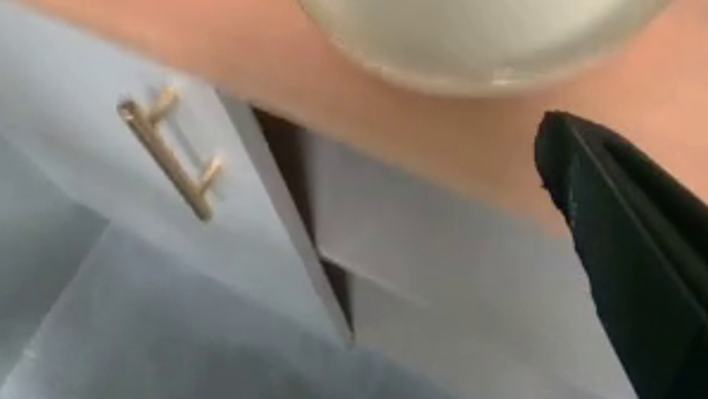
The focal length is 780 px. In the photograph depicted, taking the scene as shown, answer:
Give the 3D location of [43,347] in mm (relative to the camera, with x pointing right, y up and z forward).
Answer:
(-526, -258, 1270)

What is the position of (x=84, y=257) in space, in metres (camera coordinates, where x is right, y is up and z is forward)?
(-0.465, -0.104, 1.297)

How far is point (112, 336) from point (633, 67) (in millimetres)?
1097

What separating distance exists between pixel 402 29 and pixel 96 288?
1.076m

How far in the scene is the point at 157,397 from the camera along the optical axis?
1205mm

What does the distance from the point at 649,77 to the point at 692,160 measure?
3.4 cm

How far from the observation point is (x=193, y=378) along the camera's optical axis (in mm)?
1200

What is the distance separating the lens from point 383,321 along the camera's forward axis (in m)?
1.069

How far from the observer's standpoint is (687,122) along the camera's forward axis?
11.76 inches

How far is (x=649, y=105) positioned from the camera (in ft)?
0.993

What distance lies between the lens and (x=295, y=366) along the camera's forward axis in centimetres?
117.1

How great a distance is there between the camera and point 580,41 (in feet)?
1.029

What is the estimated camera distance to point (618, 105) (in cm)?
30.4

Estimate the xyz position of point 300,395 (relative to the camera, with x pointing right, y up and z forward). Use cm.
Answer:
(-8.1, -28.5, 115.9)

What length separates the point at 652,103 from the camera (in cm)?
30.2

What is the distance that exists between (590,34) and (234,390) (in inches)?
38.46
